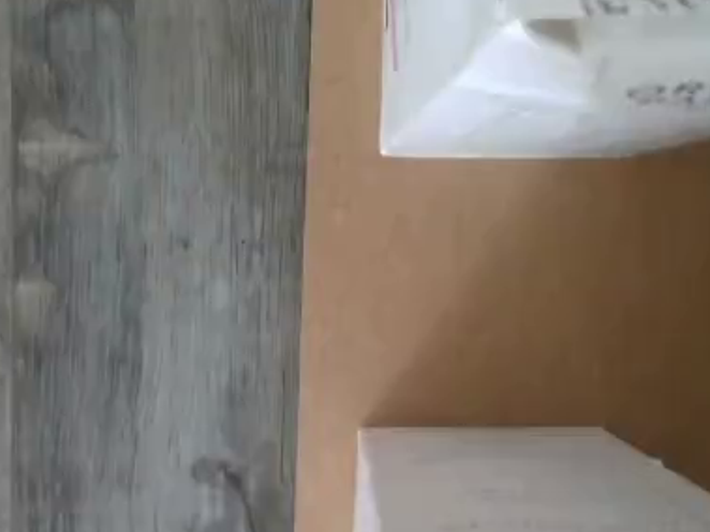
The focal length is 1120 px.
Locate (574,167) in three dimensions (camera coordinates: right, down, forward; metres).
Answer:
(0.057, -0.026, 0.295)

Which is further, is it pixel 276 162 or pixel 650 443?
pixel 276 162

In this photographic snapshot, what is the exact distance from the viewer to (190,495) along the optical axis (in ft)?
1.197

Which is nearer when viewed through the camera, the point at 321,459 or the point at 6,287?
the point at 321,459

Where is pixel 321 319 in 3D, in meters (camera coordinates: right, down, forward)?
(-0.009, 0.014, 0.297)

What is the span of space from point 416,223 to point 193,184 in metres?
0.096

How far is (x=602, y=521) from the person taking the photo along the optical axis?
186mm

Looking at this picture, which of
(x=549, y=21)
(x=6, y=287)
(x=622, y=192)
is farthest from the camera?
(x=6, y=287)

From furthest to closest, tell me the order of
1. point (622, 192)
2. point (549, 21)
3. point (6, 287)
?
point (6, 287) → point (622, 192) → point (549, 21)

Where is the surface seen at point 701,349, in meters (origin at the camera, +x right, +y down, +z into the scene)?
(0.091, 0.022, 0.298)

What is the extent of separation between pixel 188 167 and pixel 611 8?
0.263m

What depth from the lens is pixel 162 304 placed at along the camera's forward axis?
0.363m

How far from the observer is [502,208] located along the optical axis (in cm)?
29.6

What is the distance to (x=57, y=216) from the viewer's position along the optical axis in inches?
14.16

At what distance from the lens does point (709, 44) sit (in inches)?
4.56

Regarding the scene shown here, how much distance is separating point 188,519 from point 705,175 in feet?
0.632

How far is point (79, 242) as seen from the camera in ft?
1.182

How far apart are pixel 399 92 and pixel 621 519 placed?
98 millimetres

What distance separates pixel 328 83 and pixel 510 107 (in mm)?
135

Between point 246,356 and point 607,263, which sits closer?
point 607,263

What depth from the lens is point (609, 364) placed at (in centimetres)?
29.8

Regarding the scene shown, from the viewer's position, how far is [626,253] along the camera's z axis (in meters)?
0.296

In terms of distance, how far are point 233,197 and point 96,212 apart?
44 mm
